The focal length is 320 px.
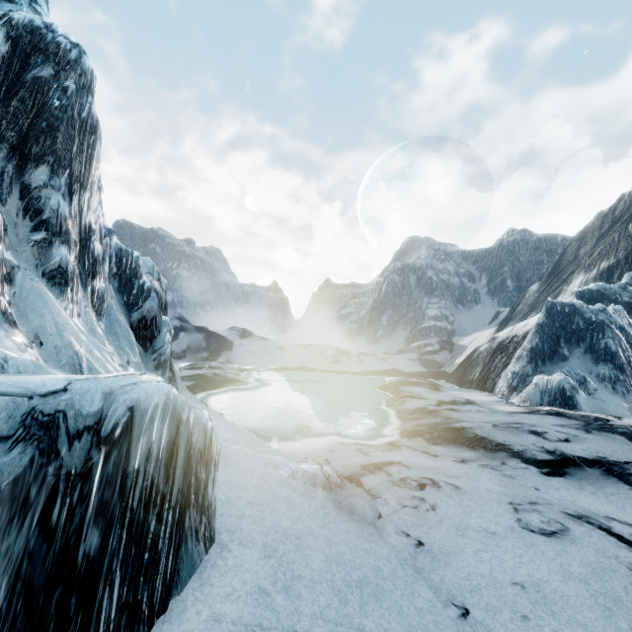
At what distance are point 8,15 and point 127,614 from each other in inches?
395

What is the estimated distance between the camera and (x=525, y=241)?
6894 centimetres

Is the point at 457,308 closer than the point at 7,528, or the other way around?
the point at 7,528

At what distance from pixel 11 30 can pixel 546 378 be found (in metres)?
25.8

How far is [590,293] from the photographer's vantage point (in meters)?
28.1

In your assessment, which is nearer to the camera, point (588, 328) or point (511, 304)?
point (588, 328)

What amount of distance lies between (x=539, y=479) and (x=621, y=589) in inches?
160

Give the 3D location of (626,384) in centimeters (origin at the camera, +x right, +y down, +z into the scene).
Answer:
(1830, 405, 1862)

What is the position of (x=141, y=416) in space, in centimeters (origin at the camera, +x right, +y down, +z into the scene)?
(-102, 59, 186)

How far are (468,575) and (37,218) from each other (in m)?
8.83

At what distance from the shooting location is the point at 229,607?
2.41m

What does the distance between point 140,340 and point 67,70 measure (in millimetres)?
5981

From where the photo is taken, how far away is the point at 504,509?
619 centimetres

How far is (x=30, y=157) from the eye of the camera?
19.2 feet

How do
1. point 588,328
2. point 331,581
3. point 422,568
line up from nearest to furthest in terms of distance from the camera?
1. point 331,581
2. point 422,568
3. point 588,328

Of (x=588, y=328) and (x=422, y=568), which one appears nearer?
(x=422, y=568)

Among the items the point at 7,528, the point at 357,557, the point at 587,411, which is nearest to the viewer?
the point at 7,528

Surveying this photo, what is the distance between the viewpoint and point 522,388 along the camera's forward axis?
2103cm

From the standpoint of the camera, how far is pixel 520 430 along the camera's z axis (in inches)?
433

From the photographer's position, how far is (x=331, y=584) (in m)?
3.26

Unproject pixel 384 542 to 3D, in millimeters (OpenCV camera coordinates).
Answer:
(1016, 3356, 4680)

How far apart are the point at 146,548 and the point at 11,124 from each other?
7658mm

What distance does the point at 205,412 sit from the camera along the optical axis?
4.35 meters
